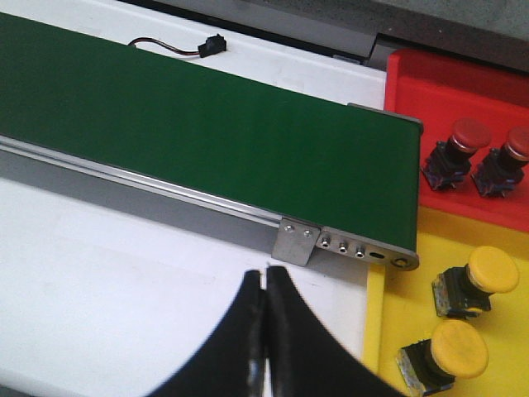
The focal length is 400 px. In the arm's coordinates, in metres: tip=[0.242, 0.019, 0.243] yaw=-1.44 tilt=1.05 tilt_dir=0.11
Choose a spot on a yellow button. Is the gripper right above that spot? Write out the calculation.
Yellow button: pixel (493, 270)
Spot straight below the gripper: below the picture
Error right in the picture ~ 0.178 m
Error up in the picture ~ 0.096 m
Picture right, in the arm's axes = (cos(yaw), sin(yaw)) = (cos(-1.44), sin(-1.44)) = (0.130, -0.991)
Picture up, in the arm's axes = (-sin(yaw), cos(yaw)) = (0.991, 0.130)
Move = error right * picture right + error up * picture up = 0.178 * (0.130, -0.991) + 0.096 * (0.991, 0.130) = (0.118, -0.164) m
New position = tip + move = (0.242, 0.019) + (0.118, -0.164) = (0.360, -0.145) m
Distance to move = sqrt(0.118**2 + (-0.164)**2) = 0.202 m
Lined up (within 0.02 m)? 0.202 >= 0.02, so no
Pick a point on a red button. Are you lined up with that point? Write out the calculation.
Red button: pixel (471, 134)
Spot straight below the gripper: below the picture
Error right in the picture ~ 0.206 m
Error up in the picture ~ 0.236 m
Picture right, in the arm's axes = (cos(yaw), sin(yaw)) = (cos(-1.44), sin(-1.44)) = (0.130, -0.991)
Picture up, in the arm's axes = (-sin(yaw), cos(yaw)) = (0.991, 0.130)
Move = error right * picture right + error up * picture up = 0.206 * (0.130, -0.991) + 0.236 * (0.991, 0.130) = (0.261, -0.173) m
New position = tip + move = (0.242, 0.019) + (0.261, -0.173) = (0.503, -0.154) m
Distance to move = sqrt(0.261**2 + (-0.173)**2) = 0.313 m
Lined up (within 0.02 m)? 0.313 >= 0.02, so no
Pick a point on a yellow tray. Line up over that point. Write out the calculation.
Yellow tray: pixel (447, 239)
Spot straight below the gripper: below the picture
Error right in the picture ~ 0.191 m
Error up in the picture ~ 0.167 m
Picture right, in the arm's axes = (cos(yaw), sin(yaw)) = (cos(-1.44), sin(-1.44)) = (0.130, -0.991)
Picture up, in the arm's axes = (-sin(yaw), cos(yaw)) = (0.991, 0.130)
Move = error right * picture right + error up * picture up = 0.191 * (0.130, -0.991) + 0.167 * (0.991, 0.130) = (0.190, -0.168) m
New position = tip + move = (0.242, 0.019) + (0.190, -0.168) = (0.432, -0.149) m
Distance to move = sqrt(0.190**2 + (-0.168)**2) = 0.254 m
Lined up before moving (within 0.02 m)? 0.254 >= 0.02, so no
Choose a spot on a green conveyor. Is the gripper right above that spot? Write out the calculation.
Green conveyor: pixel (240, 146)
Spot straight below the gripper: below the picture
Error right in the picture ~ -0.016 m
Error up in the picture ~ 0.212 m
Picture right, in the arm's axes = (cos(yaw), sin(yaw)) = (cos(-1.44), sin(-1.44)) = (0.130, -0.991)
Picture up, in the arm's axes = (-sin(yaw), cos(yaw)) = (0.991, 0.130)
Move = error right * picture right + error up * picture up = -0.016 * (0.130, -0.991) + 0.212 * (0.991, 0.130) = (0.208, 0.043) m
New position = tip + move = (0.242, 0.019) + (0.208, 0.043) = (0.450, 0.062) m
Distance to move = sqrt(0.208**2 + 0.043**2) = 0.212 m
Lined up (within 0.02 m)? 0.212 >= 0.02, so no
